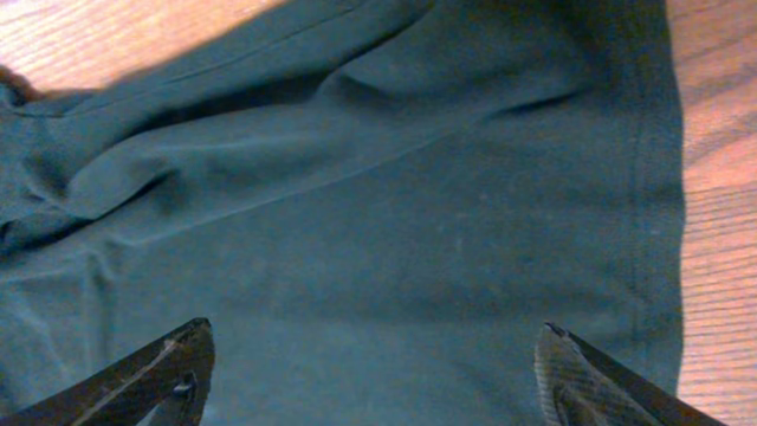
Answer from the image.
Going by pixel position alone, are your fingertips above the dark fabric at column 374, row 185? No.
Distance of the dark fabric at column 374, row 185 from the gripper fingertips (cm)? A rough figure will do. 13 cm.
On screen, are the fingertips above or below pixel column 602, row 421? Above.
